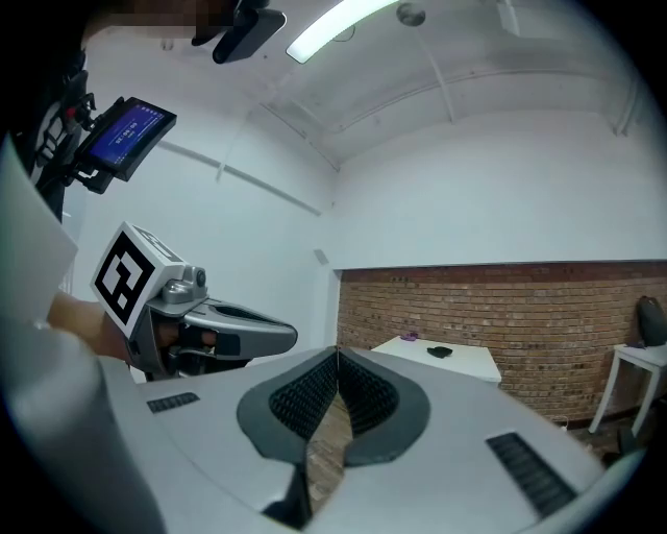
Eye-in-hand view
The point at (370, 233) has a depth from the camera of 1.74 metres.
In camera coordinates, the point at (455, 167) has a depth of 1.15 metres.
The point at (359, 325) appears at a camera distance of 1.82 metres.
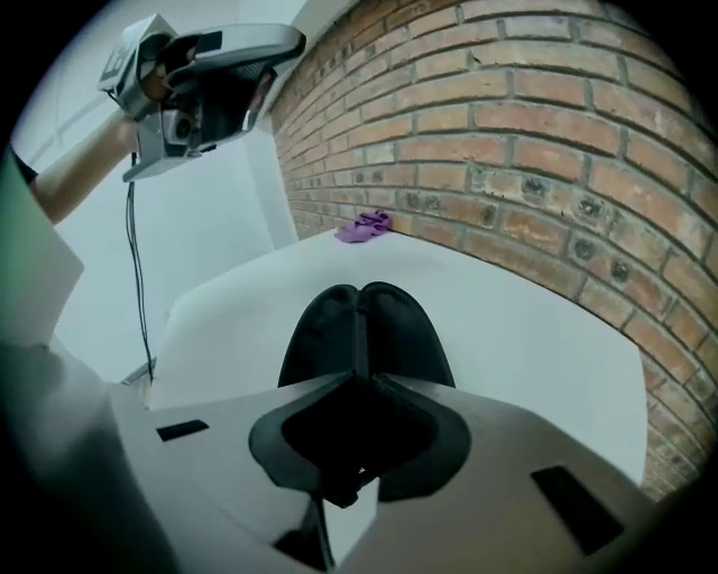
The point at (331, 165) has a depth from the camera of 0.55 metres.
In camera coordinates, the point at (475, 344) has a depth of 0.18 metres.
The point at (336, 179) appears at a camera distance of 0.57 metres.
